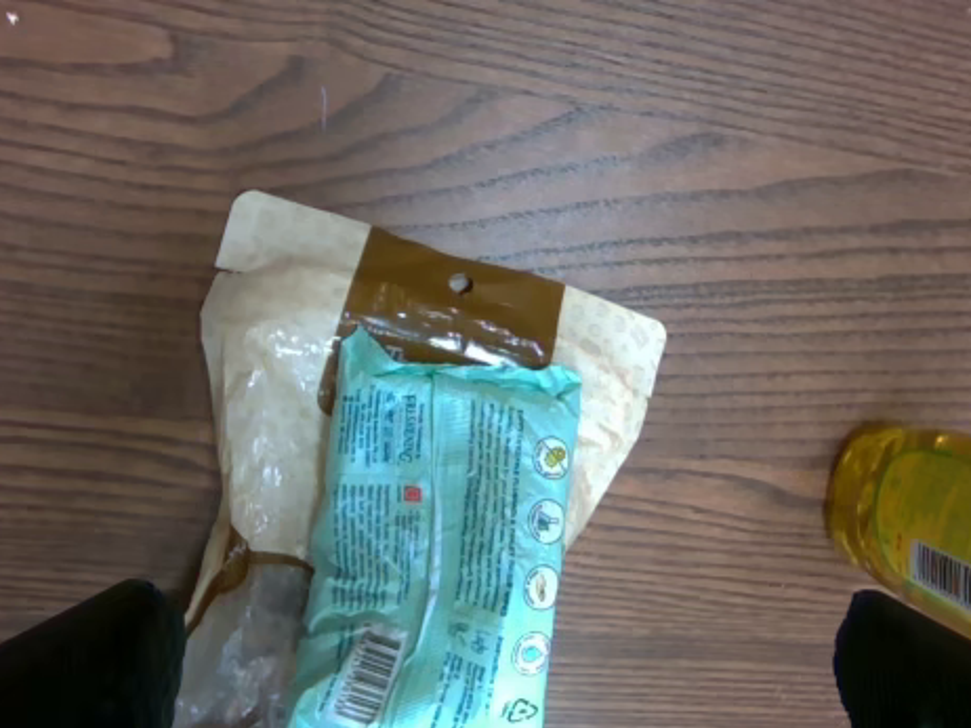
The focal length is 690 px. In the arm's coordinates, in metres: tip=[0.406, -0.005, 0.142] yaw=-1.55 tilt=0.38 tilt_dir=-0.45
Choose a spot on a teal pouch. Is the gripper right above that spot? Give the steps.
Teal pouch: at (452, 434)
Where the gripper would land: (432, 451)
Offset right in the picture ≈ 0.006 m
Offset up in the picture ≈ 0.005 m
Picture right, in the arm's axes = (cos(yaw), sin(yaw)) = (cos(-1.55), sin(-1.55)) = (0.021, -1.000)
Picture up, in the arm's axes = (-sin(yaw), cos(yaw)) = (1.000, 0.021)
Move = offset right × picture right + offset up × picture up = 0.006 × (0.021, -1.000) + 0.005 × (1.000, 0.021) = (0.005, -0.006) m
Target = tip + move = (0.406, -0.005) + (0.005, -0.006) = (0.411, -0.011) m
Distance to move = √(0.005² + (-0.006)²) = 0.008 m
Lined up (within 0.02 m)? 0.008 < 0.02, so yes
